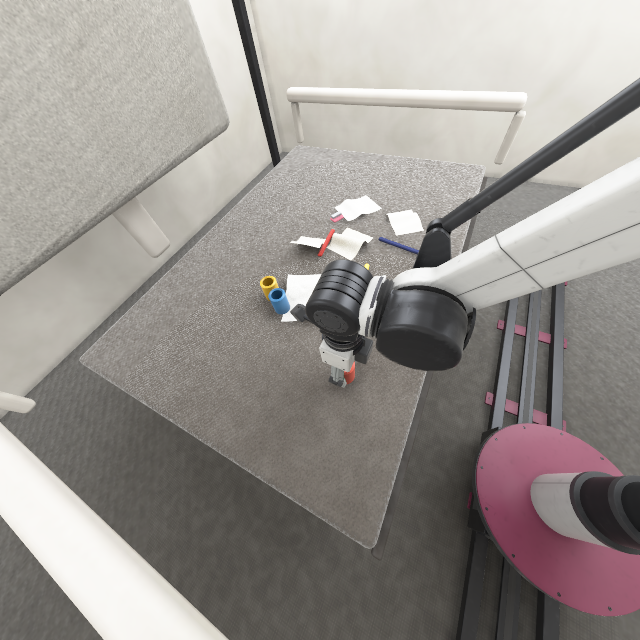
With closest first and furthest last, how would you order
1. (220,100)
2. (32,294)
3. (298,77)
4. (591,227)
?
1. (591,227)
2. (220,100)
3. (32,294)
4. (298,77)

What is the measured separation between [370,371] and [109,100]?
130.3 cm

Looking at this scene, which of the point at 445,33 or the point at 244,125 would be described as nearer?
the point at 445,33

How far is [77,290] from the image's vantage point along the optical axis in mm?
1559

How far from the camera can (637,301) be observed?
1.385 m

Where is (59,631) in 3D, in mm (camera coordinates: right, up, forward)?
(-972, -1163, 936)

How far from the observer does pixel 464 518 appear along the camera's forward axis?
98.0 cm

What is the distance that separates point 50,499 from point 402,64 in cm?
278.0

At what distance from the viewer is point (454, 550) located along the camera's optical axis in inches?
36.79

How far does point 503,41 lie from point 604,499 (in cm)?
240.9

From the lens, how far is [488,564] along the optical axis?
905 mm

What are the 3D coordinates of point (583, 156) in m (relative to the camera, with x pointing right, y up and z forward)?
(1.890, 1.173, 1.798)

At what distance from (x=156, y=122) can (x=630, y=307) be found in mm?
2524

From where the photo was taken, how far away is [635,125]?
5.208 feet

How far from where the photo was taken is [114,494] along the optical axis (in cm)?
116.1

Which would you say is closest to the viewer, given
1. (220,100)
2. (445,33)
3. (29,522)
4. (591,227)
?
(591,227)

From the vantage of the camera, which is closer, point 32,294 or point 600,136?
point 32,294

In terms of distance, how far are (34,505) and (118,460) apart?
115.5 cm

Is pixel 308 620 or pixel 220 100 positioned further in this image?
pixel 220 100

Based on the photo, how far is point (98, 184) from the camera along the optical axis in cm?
95.1

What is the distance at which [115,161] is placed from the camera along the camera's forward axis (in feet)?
3.198

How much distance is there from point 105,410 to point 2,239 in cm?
98.5

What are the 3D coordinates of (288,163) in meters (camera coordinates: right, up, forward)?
(-0.143, 0.709, 1.137)
